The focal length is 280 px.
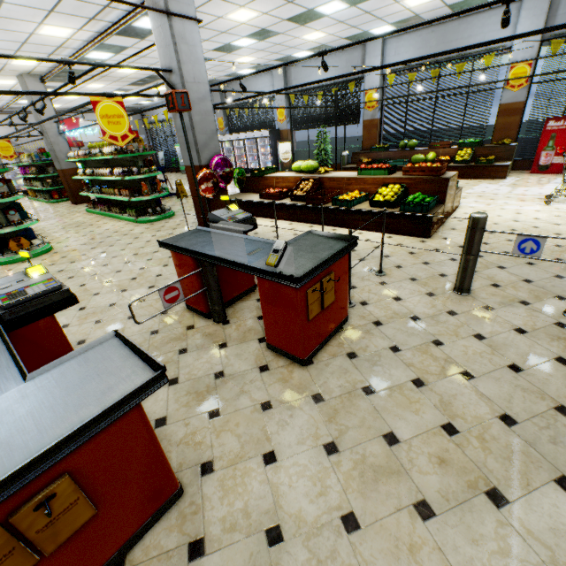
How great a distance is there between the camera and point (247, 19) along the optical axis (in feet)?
26.5

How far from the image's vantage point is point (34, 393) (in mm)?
1446

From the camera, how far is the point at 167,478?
1688 millimetres

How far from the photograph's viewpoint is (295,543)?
158cm

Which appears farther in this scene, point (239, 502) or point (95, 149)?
point (95, 149)

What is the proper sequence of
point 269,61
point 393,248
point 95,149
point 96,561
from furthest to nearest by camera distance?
point 269,61 > point 95,149 > point 393,248 > point 96,561

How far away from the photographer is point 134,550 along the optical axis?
5.30 ft

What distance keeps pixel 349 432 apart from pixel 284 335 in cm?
98

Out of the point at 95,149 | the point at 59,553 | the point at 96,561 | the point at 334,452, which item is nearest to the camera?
the point at 59,553

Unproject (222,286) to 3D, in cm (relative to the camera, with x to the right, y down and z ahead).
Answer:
(-78, 5, 364)

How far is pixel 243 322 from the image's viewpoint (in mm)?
3518

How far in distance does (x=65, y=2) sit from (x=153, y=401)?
8837 millimetres

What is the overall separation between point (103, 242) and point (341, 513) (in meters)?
7.79

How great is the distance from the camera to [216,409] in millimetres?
2418

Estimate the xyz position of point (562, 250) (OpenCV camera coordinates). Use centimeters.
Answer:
(436, -50, 442)

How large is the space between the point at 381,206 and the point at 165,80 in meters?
5.05

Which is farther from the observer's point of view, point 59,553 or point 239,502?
point 239,502

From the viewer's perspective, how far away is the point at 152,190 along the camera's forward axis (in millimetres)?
9180

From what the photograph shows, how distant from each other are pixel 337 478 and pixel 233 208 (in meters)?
3.21

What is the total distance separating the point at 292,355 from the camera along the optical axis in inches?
108

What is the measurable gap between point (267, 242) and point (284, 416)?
1.74 metres

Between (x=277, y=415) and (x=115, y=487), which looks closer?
(x=115, y=487)

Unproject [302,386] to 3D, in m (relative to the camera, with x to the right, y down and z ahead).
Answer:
(0.17, 0.93, 2.54)
